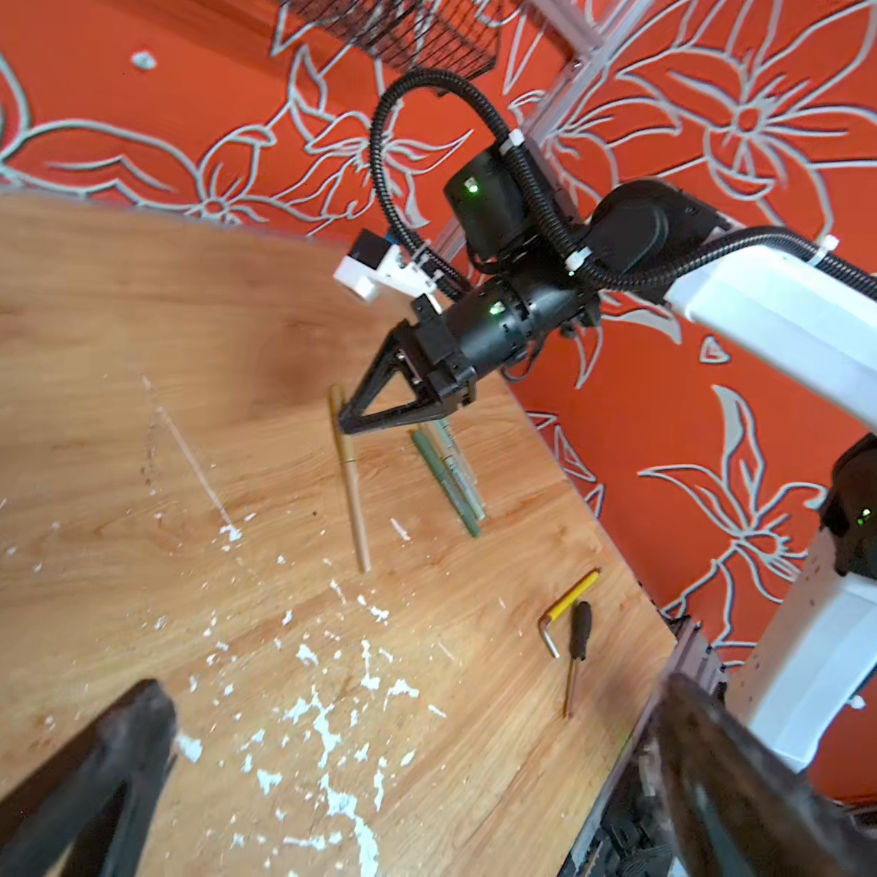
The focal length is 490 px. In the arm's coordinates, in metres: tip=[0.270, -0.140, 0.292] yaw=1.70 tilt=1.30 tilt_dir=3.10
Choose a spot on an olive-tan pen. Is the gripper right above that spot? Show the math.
Olive-tan pen: at (350, 487)
Where the gripper would land: (109, 864)
Error right in the picture ~ 0.117 m
Error up in the picture ~ 0.277 m
Picture right, in the arm's axes = (cos(yaw), sin(yaw)) = (cos(1.70), sin(1.70)) = (-0.129, 0.992)
Picture up, in the arm's axes = (-sin(yaw), cos(yaw)) = (-0.992, -0.129)
Move = error right * picture right + error up * picture up = 0.117 * (-0.129, 0.992) + 0.277 * (-0.992, -0.129) = (-0.290, 0.080) m
Target = tip + move = (0.270, -0.140) + (-0.290, 0.080) = (-0.020, -0.060) m
Length of the move = sqrt((-0.290)**2 + 0.080**2) = 0.301 m
Lined up (within 0.02 m)? 0.301 >= 0.02, so no
